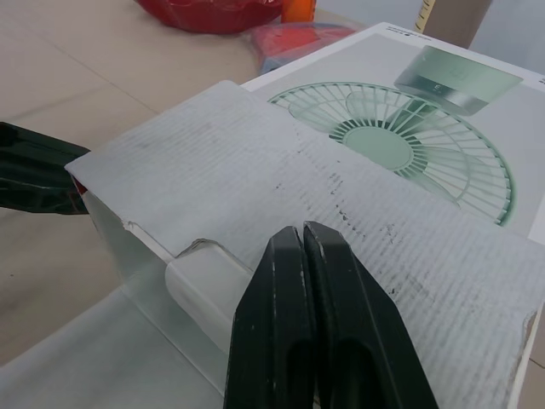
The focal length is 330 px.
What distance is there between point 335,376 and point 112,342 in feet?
0.43

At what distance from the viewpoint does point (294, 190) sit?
0.12m

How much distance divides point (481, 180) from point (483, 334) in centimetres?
6.9

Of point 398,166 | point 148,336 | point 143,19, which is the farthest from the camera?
point 143,19

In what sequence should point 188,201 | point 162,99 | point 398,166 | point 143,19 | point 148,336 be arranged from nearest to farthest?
1. point 188,201
2. point 398,166
3. point 148,336
4. point 162,99
5. point 143,19

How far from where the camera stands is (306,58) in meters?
0.20

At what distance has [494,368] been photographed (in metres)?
0.08

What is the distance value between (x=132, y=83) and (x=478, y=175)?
0.31 m

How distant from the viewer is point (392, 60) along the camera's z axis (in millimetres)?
206

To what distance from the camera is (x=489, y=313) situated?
90mm

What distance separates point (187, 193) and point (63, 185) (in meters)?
0.05

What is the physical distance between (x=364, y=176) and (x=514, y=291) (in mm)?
60

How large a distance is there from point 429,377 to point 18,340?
0.565ft

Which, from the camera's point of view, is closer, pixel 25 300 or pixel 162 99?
pixel 25 300

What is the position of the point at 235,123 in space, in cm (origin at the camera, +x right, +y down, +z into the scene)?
(-1.6, -3.6, 14.6)

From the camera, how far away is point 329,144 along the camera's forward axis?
0.463ft

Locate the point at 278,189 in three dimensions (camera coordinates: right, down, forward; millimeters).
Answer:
(2, -6, 120)

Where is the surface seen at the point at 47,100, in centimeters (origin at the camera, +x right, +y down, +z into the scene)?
(-19.6, -9.2, 29.0)

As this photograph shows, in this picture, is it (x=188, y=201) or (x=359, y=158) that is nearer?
(x=188, y=201)

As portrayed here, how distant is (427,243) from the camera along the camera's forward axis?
107 mm

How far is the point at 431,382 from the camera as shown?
7.7 cm

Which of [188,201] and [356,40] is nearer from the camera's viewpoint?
[188,201]

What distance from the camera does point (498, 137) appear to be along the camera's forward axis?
15.2 cm
